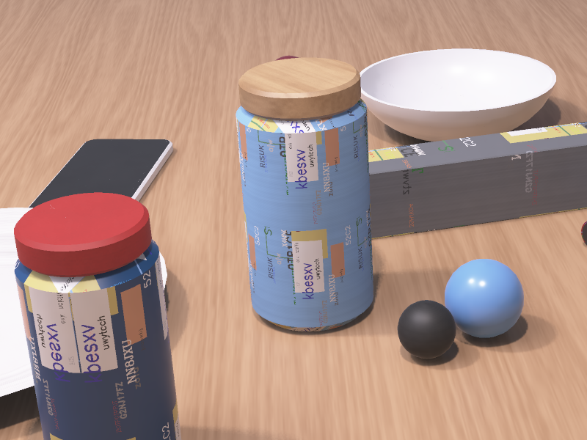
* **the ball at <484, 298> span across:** 40 mm
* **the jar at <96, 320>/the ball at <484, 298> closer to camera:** the jar
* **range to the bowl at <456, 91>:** 1000 mm
